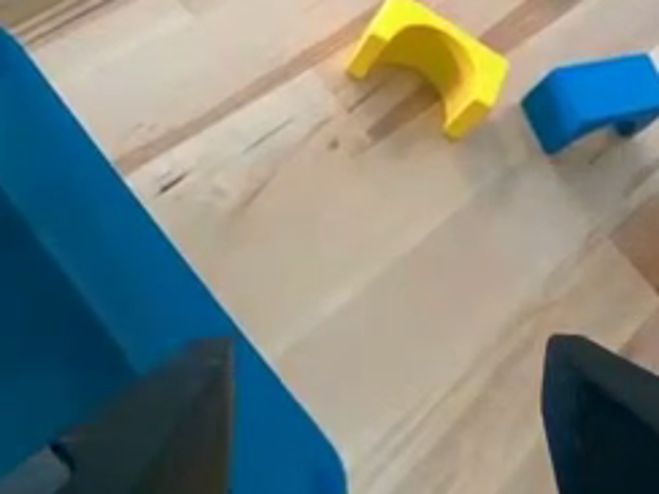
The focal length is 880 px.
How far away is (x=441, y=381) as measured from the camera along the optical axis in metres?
0.345

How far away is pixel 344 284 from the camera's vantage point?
1.136 ft

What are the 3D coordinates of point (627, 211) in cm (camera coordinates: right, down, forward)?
(14.1, -1.7, 41.4)

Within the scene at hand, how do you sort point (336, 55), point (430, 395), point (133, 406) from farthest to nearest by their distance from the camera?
point (336, 55) > point (430, 395) > point (133, 406)

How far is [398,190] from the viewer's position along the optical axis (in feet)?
1.222

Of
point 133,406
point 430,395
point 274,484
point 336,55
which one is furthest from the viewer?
point 336,55

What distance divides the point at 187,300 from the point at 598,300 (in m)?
0.205

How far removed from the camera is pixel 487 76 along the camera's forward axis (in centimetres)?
37.5

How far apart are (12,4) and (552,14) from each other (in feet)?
0.868

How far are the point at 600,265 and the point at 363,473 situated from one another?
0.502 ft

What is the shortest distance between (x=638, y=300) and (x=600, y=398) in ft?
1.069

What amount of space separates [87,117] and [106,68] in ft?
0.079

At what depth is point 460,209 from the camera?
1.247 feet

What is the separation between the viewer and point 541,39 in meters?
0.440

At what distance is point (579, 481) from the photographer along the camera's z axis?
0.313 feet

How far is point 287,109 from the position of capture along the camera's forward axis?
1.210 ft

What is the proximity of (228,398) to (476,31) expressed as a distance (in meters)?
0.363

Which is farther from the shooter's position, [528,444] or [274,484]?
[528,444]

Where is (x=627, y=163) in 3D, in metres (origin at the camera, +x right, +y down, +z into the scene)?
(0.146, -0.041, 0.427)

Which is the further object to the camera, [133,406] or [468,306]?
[468,306]

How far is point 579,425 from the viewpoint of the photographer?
95 mm

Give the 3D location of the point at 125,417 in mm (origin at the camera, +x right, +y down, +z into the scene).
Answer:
(-19, 15, 80)

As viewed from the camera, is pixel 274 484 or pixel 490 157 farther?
pixel 490 157
